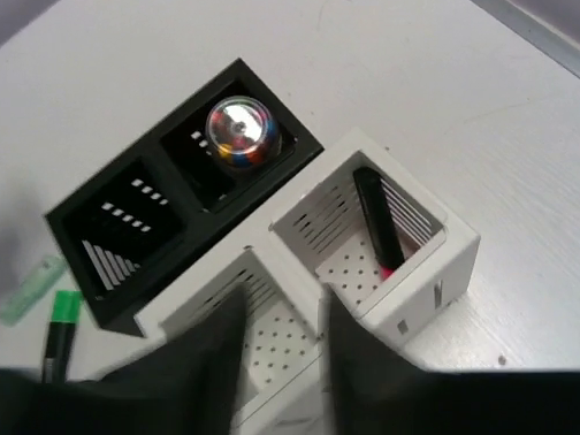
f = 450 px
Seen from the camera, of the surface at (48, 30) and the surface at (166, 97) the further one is the surface at (48, 30).
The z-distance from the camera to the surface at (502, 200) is 372mm.
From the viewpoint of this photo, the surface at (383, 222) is 296mm away.
